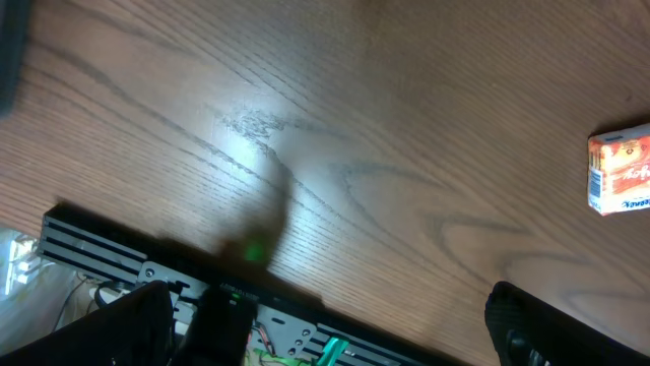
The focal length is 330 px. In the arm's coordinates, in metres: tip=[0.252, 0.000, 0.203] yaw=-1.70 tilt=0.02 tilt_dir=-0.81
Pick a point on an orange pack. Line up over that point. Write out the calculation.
Orange pack: pixel (620, 148)
Where the gripper would land: (324, 115)
Error right in the image: about 0.250 m
Error up in the image: about -0.018 m
Image right, in the arm's axes = (cos(yaw), sin(yaw)) = (cos(-1.70), sin(-1.70)) = (-0.129, -0.992)
Image up, in the arm's axes = (-sin(yaw), cos(yaw)) = (0.992, -0.129)
Move = error right * image right + error up * image up = 0.250 * (-0.129, -0.992) + (-0.018) * (0.992, -0.129) = (-0.050, -0.246) m
Goal = tip + move = (0.252, 0.000) + (-0.050, -0.246) = (0.202, -0.246) m
Distance to move = sqrt((-0.050)^2 + (-0.246)^2) = 0.251 m
Lined up before the move (within 0.02 m)? 0.251 >= 0.02, so no
